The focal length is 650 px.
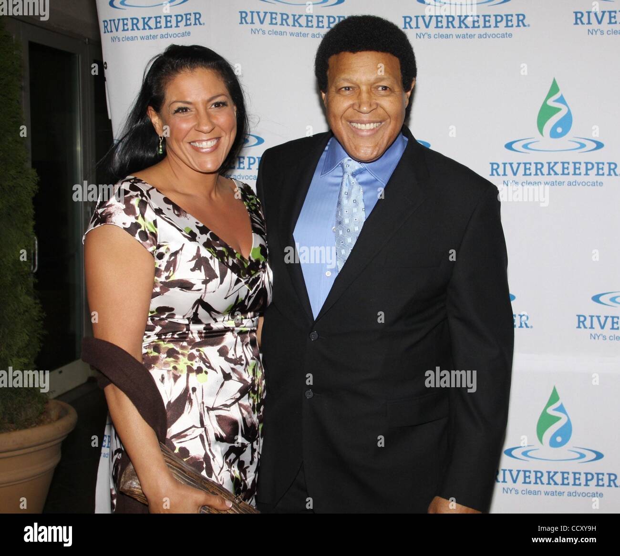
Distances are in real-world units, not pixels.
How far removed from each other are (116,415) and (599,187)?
2.28 metres

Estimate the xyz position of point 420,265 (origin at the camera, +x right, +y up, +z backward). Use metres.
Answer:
(0.32, 0.04, -1.86)

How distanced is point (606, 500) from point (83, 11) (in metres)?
5.42

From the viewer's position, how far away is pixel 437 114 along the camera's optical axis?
2922mm

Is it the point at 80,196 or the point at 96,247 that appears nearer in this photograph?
the point at 96,247

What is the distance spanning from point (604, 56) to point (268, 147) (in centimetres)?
154

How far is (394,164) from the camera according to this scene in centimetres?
201

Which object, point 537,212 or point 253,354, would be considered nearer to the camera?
point 253,354

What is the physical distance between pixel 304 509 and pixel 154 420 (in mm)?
588

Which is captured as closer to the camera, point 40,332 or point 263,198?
point 263,198

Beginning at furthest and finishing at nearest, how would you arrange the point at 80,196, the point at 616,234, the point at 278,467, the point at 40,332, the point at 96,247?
1. the point at 80,196
2. the point at 40,332
3. the point at 616,234
4. the point at 278,467
5. the point at 96,247

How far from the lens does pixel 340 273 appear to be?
73.1 inches

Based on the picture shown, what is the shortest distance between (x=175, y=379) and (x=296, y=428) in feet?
1.33

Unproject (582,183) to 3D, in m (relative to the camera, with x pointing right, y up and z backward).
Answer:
(1.22, 0.42, -2.89)

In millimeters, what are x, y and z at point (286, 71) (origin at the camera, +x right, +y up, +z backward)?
(-106, 950, -2969)

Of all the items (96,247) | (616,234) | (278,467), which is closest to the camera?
(96,247)

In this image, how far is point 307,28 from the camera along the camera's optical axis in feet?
9.63

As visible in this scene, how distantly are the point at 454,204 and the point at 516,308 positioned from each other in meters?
1.28

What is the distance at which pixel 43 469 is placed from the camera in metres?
3.37

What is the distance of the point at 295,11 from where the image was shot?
2.95 meters

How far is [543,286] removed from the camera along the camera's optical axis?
295cm

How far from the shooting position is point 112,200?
174cm

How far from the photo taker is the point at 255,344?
6.57ft
